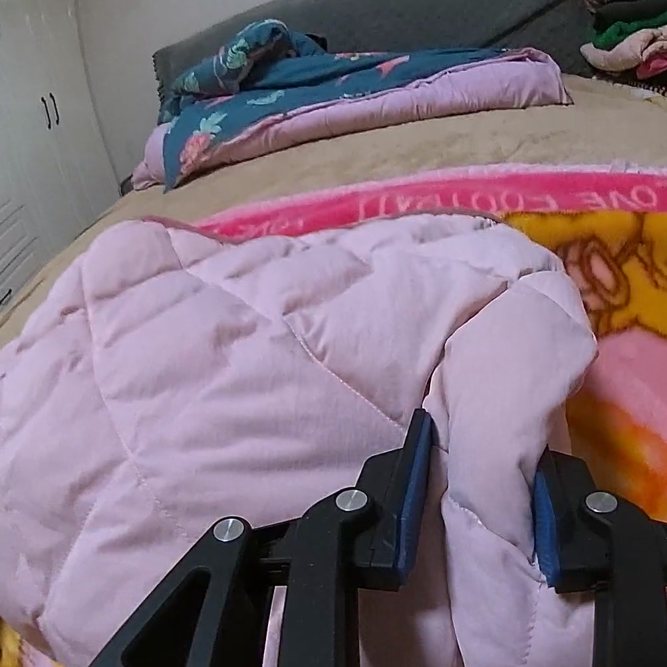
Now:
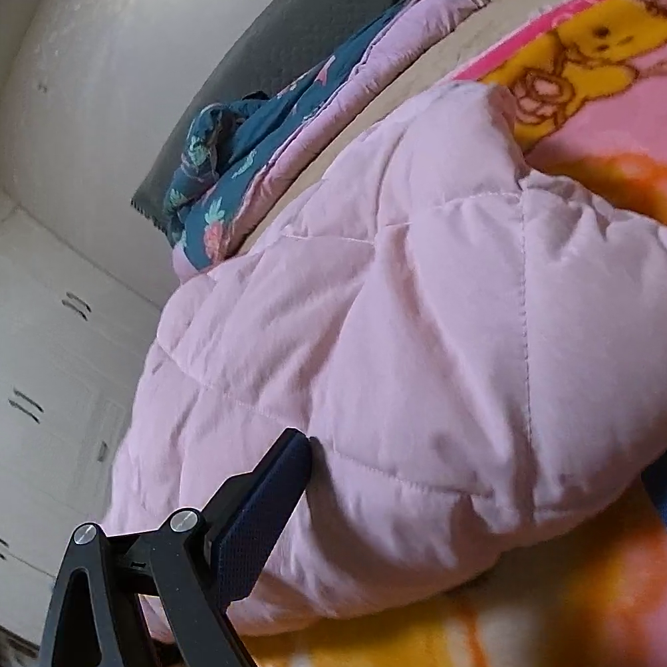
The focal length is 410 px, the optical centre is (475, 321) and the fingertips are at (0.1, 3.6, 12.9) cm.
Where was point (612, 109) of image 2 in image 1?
[659, 358]
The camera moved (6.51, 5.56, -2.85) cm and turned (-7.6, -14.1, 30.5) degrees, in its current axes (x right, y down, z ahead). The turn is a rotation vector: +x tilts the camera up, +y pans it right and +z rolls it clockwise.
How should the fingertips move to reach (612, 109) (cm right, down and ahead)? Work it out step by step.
In image 1: (659, 358)
Lens distortion: noticeable, but triangulation still works here
Corrected for the turn = (659, 358) rotated by (7.6, 14.1, -30.5) degrees = (774, 162)
Parallax in x = 774 - 612 = 162 px
Pixels from centre = 774 - 475 = 299 px
Depth = (focal length * move right - pixels from centre * move ahead) / parallax = (410 * 6.51 - 299 * (-2.85)) / 162 = (2669.1 - (-852.15)) / 162 = 3521.25 / 162 = 21.7 cm
Right of the camera ~ 8.4 cm
Down from the camera ~ -13.0 cm
From the fingertips = (right, down, depth) - fingertips = (8.4, -13.0, 21.7) - (0.1, 3.6, 12.9) = (8.3, -16.6, 8.8) cm
Between the fingers? no
